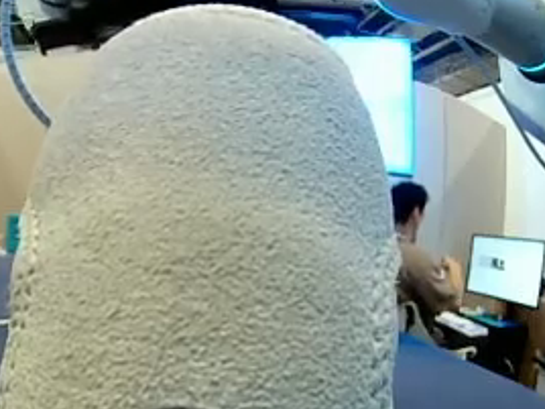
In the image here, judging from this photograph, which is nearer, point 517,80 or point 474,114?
point 517,80

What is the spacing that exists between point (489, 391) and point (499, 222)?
2.933 metres

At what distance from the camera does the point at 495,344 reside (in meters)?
1.973

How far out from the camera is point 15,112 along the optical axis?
2263 millimetres

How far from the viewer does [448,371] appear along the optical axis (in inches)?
13.18

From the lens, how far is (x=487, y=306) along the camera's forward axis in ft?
7.920

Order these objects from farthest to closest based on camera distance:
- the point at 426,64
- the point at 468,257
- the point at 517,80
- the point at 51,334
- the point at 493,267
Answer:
the point at 426,64, the point at 468,257, the point at 493,267, the point at 517,80, the point at 51,334

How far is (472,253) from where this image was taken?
2540mm

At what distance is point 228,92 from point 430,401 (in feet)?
0.864

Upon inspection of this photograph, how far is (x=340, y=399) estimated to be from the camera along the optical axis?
0.179 ft

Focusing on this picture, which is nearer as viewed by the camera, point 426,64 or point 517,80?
point 517,80

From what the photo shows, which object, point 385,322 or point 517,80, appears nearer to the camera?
point 385,322

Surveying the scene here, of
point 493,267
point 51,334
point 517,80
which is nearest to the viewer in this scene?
point 51,334

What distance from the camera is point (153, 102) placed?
0.064 metres

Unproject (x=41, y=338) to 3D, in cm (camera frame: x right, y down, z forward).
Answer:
(-3.2, 1.8, 5.2)

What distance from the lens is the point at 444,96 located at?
2570 mm

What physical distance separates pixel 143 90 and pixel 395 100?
1925 millimetres

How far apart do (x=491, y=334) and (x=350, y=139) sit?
90.34 inches

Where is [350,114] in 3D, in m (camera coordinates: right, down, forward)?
(0.014, -0.016, 0.073)

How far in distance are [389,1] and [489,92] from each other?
343.9 cm

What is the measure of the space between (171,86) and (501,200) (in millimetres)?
3246

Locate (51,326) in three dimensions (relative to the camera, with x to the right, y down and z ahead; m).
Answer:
(-0.031, 0.016, 0.052)

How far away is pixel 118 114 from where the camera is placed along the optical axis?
6.4 centimetres
